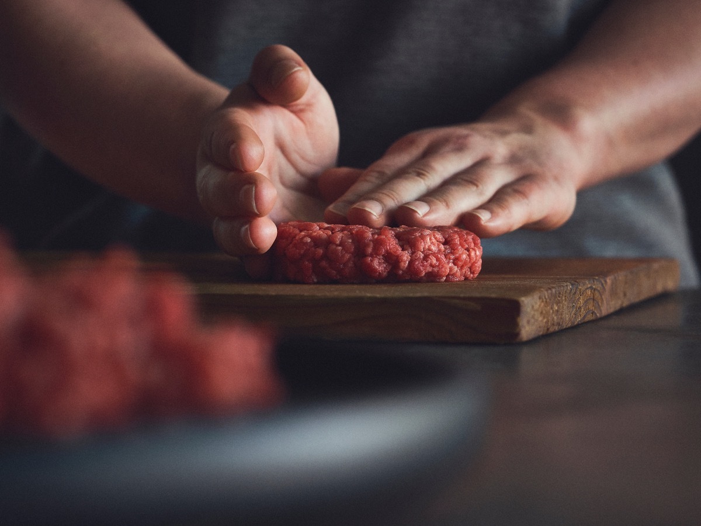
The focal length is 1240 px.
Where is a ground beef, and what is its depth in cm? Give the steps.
Pixel: (374, 253)
Edge pixels: (274, 252), (480, 255)
Apparent span = sqrt((480 - 274)^2 + (255 - 252)^2) = 206 px
Physical span: about 10.5 cm
Depth = focal length * physical span / apparent span = 1240 * 10.5 / 206 = 63.2 cm
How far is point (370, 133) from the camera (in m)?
0.887
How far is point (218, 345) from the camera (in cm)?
38.2
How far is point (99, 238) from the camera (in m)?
0.932
